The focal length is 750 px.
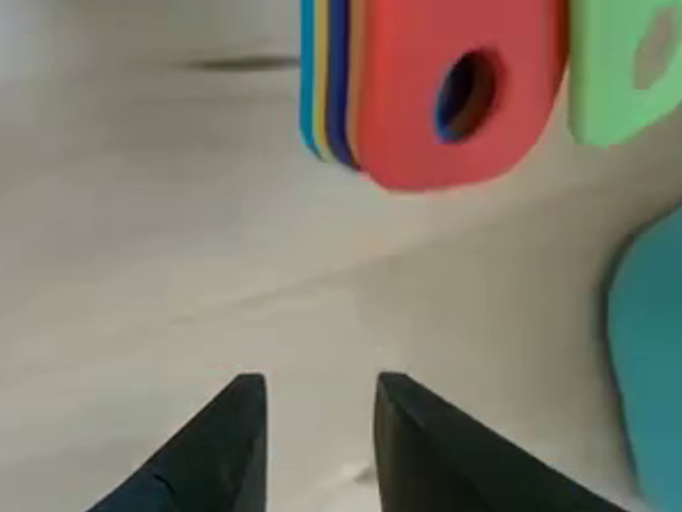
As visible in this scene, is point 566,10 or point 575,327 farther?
point 575,327

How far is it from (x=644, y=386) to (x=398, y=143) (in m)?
0.126

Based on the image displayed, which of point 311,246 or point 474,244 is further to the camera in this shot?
point 474,244

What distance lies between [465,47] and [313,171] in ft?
0.203

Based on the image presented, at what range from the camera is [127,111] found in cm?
12.1

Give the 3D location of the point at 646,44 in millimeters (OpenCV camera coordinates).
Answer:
(36, -25, 94)

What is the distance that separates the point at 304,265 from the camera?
144 millimetres

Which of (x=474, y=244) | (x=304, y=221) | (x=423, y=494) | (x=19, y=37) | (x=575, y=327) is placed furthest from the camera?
(x=575, y=327)

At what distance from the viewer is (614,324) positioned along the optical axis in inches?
7.45

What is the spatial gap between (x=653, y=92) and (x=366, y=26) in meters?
0.041

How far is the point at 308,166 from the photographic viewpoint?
14.2cm

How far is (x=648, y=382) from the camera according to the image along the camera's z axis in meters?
0.183

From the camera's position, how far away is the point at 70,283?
0.118 meters

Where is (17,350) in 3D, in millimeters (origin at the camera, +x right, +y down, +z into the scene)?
(-52, 15, 114)

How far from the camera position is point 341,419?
153mm

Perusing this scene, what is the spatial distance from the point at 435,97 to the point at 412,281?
77 millimetres

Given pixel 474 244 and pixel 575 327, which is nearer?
pixel 474 244

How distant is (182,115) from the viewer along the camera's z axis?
0.127m

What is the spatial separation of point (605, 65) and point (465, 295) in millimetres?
83

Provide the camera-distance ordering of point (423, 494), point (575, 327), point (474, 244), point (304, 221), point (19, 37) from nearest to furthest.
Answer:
point (423, 494) → point (19, 37) → point (304, 221) → point (474, 244) → point (575, 327)

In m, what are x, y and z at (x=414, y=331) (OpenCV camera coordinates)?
(0.015, 0.016, 0.161)

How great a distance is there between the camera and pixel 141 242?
125mm
